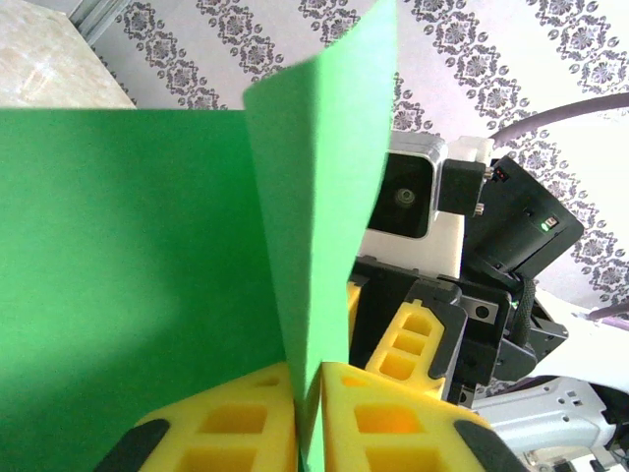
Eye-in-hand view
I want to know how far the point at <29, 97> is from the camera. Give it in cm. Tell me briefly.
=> I'd say 45.4 centimeters.
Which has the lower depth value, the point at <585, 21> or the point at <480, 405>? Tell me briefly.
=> The point at <480, 405> sits closer.
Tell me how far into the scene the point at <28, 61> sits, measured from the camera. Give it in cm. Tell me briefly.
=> 48.9 centimeters or so.
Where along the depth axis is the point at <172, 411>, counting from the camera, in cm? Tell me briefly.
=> 6.7 centimeters, roughly.
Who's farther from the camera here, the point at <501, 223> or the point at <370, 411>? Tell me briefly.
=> I think the point at <501, 223>.
